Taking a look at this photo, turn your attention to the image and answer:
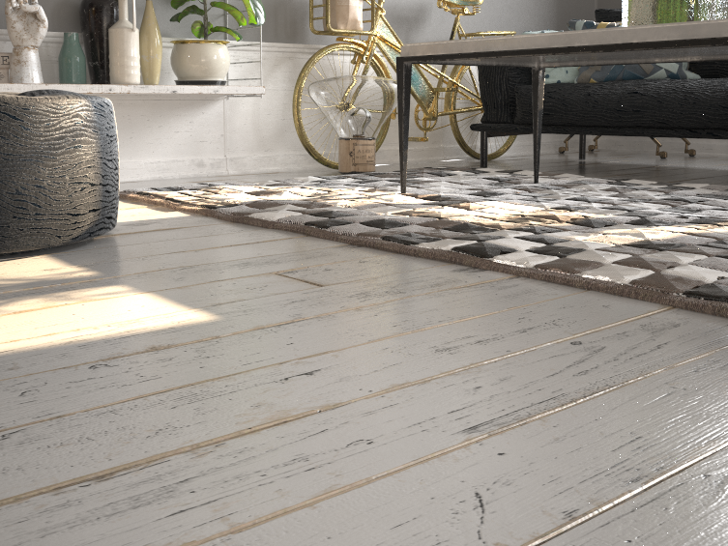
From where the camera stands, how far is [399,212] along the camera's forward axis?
2371 millimetres

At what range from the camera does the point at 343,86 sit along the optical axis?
352cm

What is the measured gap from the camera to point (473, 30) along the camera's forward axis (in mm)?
4741

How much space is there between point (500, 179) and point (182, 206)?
1324mm

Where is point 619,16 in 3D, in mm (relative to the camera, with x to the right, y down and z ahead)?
(1256, -1259, 4151)

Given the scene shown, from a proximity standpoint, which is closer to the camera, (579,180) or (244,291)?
(244,291)

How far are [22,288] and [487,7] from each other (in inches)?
153

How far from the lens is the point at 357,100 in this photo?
3.54 meters

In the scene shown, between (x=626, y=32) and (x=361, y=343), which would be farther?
(x=626, y=32)

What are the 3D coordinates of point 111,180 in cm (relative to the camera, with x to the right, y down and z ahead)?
(-59, -22, 196)

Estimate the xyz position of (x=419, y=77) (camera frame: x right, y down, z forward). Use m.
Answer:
(0.28, -0.98, 4.25)

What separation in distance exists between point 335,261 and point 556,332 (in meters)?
0.63

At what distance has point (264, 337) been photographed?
1193 mm

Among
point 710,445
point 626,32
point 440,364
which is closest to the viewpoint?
point 710,445

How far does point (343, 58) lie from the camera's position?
4.16 metres

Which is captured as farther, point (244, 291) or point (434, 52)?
point (434, 52)

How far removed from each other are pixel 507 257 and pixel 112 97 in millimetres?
2258

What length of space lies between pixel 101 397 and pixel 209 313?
14.9 inches

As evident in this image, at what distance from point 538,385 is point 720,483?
270 millimetres

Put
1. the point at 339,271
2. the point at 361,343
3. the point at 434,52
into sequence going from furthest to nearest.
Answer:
the point at 434,52, the point at 339,271, the point at 361,343

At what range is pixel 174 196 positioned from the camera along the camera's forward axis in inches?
107

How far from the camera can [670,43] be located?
79.2 inches

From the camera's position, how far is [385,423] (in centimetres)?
88
